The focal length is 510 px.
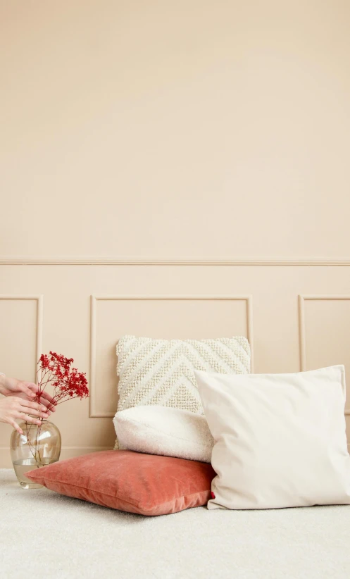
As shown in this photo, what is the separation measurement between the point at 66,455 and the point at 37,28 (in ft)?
6.38

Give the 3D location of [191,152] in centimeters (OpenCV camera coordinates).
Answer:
(8, -64, 239)

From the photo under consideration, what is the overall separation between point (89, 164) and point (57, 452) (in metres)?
1.27

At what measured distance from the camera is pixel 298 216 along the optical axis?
2395mm

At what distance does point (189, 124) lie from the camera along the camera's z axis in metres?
2.41

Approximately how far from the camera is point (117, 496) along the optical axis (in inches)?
50.6

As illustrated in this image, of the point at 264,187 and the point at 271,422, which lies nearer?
the point at 271,422

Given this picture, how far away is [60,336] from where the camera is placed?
89.0 inches

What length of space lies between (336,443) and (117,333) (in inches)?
44.3

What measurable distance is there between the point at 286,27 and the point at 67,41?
105 centimetres

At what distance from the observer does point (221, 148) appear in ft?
7.90

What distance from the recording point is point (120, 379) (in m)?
2.19

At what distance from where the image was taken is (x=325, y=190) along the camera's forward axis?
242cm

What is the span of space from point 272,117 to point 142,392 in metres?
1.41

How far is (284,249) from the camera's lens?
2371mm

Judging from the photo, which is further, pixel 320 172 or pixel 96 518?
pixel 320 172

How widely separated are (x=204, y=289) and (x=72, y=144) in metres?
0.90

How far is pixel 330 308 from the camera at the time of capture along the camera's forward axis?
2.36 metres

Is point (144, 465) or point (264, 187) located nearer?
point (144, 465)

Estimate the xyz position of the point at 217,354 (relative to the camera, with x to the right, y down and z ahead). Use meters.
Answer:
(0.18, 0.27, 2.17)

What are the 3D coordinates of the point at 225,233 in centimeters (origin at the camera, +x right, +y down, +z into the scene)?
(23, -26, 236)
